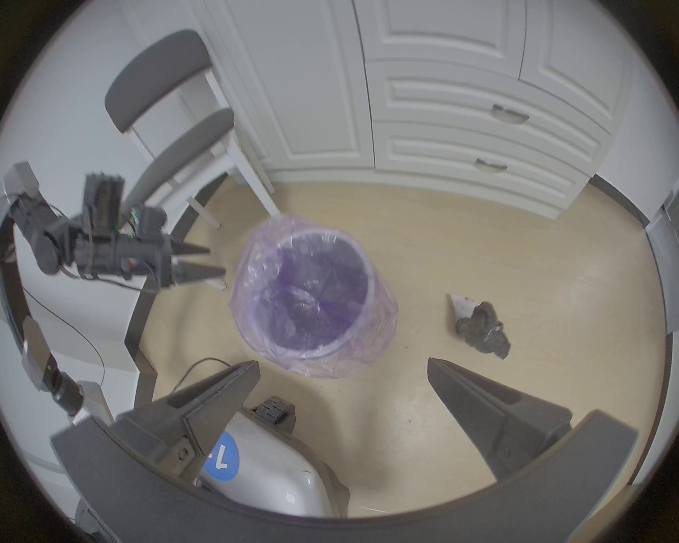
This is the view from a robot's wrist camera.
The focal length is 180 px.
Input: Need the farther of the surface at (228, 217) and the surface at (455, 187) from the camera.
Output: the surface at (228, 217)
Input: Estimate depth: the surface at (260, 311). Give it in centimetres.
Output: 30 centimeters
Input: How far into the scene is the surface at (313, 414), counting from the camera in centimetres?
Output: 40 centimeters
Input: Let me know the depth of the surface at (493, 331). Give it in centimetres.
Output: 28 centimeters
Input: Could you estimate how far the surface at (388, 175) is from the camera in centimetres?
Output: 65 centimeters
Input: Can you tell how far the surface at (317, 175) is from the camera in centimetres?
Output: 75 centimeters
